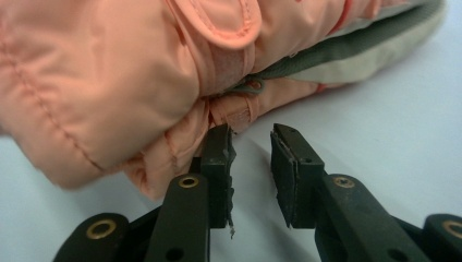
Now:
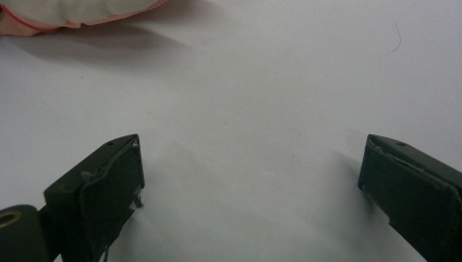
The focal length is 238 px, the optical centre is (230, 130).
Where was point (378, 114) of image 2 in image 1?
out of view
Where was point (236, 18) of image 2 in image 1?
[450, 53]
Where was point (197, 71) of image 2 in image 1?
[417, 105]
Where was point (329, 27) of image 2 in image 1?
out of view
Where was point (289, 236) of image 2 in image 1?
out of view
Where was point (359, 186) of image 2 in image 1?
on the gripper
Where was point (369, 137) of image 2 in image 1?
on the gripper
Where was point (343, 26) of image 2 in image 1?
out of view
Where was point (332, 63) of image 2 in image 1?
out of view
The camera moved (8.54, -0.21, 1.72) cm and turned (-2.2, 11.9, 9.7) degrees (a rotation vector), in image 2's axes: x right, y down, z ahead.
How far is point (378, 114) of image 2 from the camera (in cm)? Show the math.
Match in image 1: out of view, so can't triangulate
Depth by eye ≈ 11.6 cm
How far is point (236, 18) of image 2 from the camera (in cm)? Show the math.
Match in image 1: (450, 53)
Lens distortion: small
With the camera's turn undone = (450, 53) rotated by (2.2, -11.9, -9.7) degrees = (361, 27)
Disparity in x = 361 - 236 = 125 px
Pixels from centre = 361 - 230 = 131 px
Depth = (focal length × move right - pixels from centre × move ahead) / disparity = (238 × 8.54 - 131 × 1.72) / 125 = (2032.52 - 225.32) / 125 = 1807.2 / 125 = 14.5 cm
